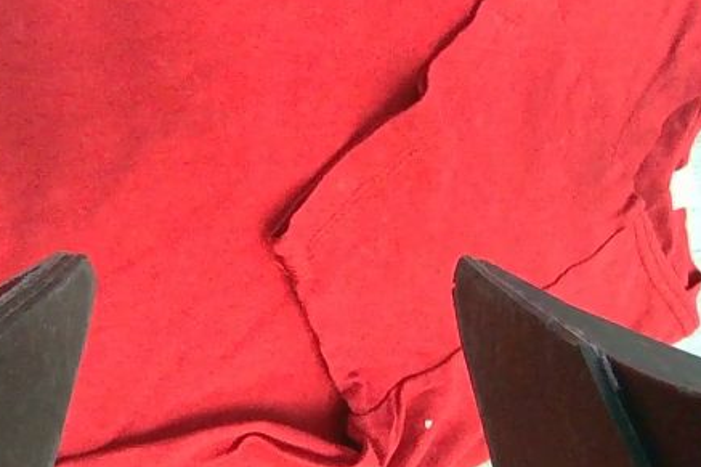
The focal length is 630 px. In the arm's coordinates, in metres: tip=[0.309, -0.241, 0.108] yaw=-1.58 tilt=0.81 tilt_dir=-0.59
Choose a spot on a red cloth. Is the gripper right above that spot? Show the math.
Red cloth: at (275, 60)
Where the gripper would land: (148, 193)
Error right in the picture ≈ 0.050 m
Error up in the picture ≈ 0.045 m
Picture right, in the arm's axes = (cos(yaw), sin(yaw)) = (cos(-1.58), sin(-1.58)) = (-0.009, -1.000)
Picture up, in the arm's axes = (-sin(yaw), cos(yaw)) = (1.000, -0.009)
Move = error right × picture right + error up × picture up = 0.050 × (-0.009, -1.000) + 0.045 × (1.000, -0.009) = (0.045, -0.050) m
Target = tip + move = (0.309, -0.241) + (0.045, -0.050) = (0.354, -0.291) m
Length of the move = √(0.045² + (-0.050)²) = 0.067 m
Lined up (within 0.02 m)? 0.067 ≥ 0.02, so no
